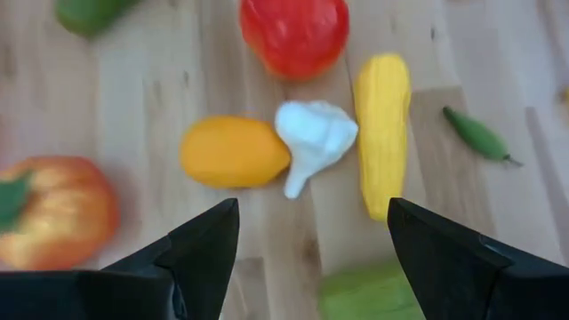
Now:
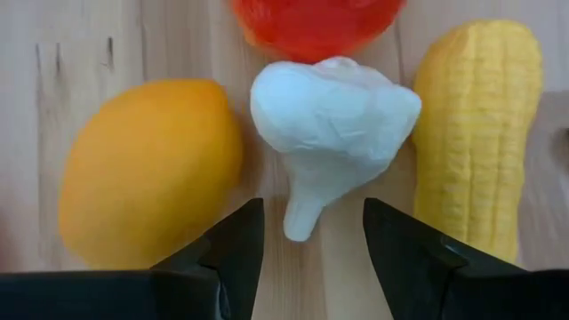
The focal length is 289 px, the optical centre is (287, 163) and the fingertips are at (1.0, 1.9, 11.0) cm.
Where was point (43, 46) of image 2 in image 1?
[146, 80]
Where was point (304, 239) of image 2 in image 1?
[296, 197]
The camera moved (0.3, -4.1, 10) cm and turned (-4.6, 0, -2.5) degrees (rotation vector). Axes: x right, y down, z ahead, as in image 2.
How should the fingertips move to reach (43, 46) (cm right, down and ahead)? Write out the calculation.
Match in image 1: (146, 80)
Lens distortion: small
Corrected for the turn = (146, 80) rotated by (4.6, 0, 2.5) degrees = (146, 48)
Disparity in x = 146 - 43 = 103 px
Pixels from centre = 146 - 287 = -141 px
Depth = (focal length * move right - pixels from centre * move ahead) / disparity = (289 * 0.3 - (-141) * 10) / 103 = (86.7 - (-1410)) / 103 = 1496.7 / 103 = 14.5 cm
Right of the camera ~ -12.4 cm
Down from the camera ~ -6.0 cm
Offset = (right, down, depth) - fingertips = (-12.4, -6.0, 14.5) - (1.0, 1.9, 11.0) = (-13.4, -7.9, 3.5) cm
Would closing now pinch that exact spot? no
